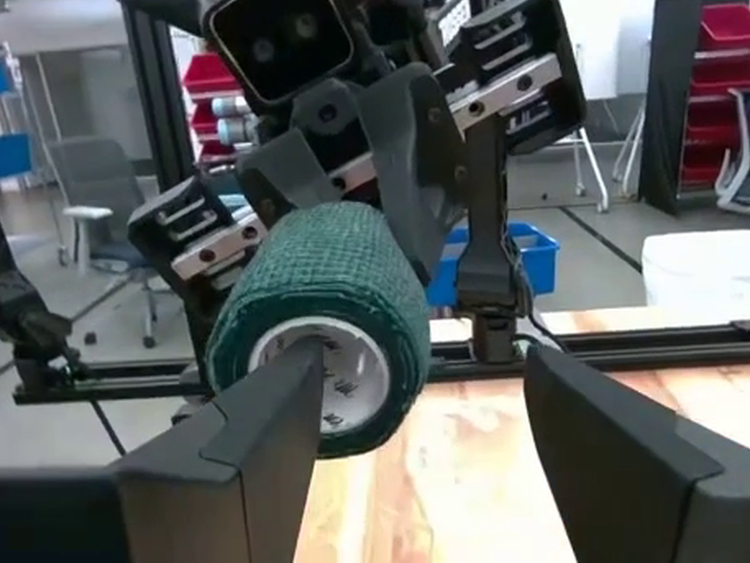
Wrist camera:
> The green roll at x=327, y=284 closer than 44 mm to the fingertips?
yes
